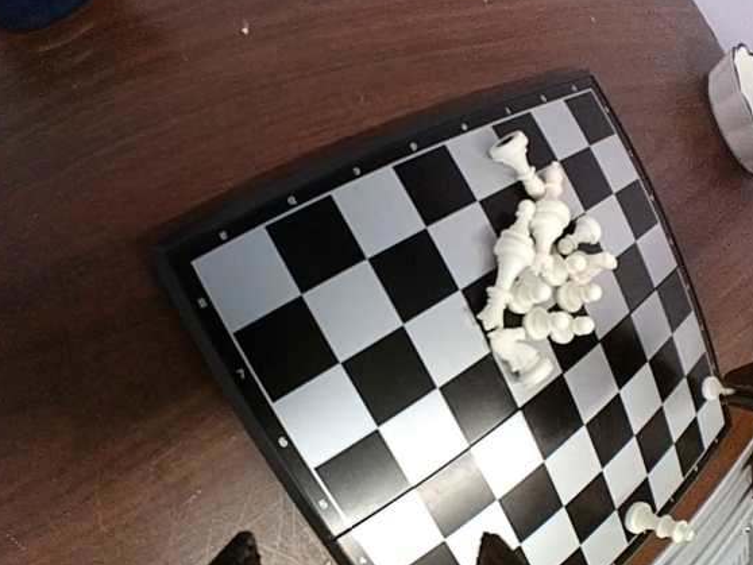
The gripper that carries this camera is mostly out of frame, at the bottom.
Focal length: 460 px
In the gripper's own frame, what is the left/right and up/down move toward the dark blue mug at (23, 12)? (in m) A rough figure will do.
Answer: Go 0.17 metres to the left and 0.17 metres up.
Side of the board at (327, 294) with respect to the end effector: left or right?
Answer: Hmm, left.
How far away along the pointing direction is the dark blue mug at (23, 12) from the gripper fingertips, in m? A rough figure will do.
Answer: That'd be 0.13 metres.
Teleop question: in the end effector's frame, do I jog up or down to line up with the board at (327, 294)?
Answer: In the gripper's frame, the vertical direction toward the board at (327, 294) is up.
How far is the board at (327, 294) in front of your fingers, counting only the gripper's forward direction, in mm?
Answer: About 109 millimetres, forward only.
